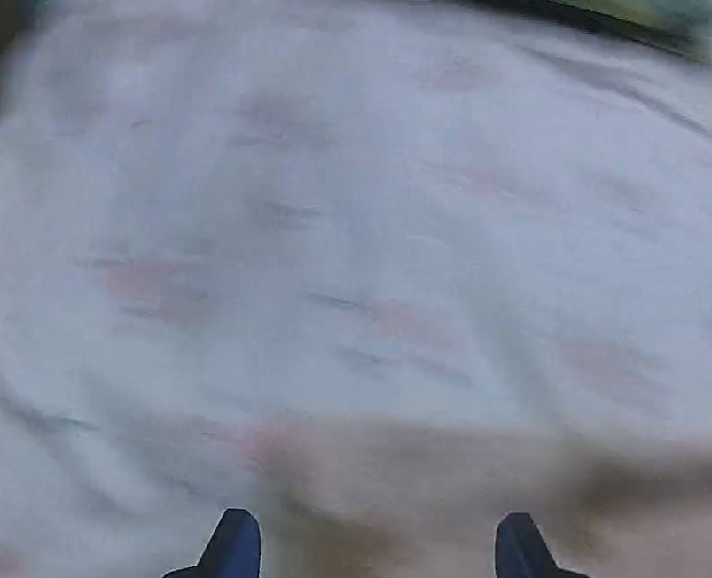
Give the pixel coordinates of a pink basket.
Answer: Not visible.
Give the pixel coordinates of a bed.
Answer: (372, 214)
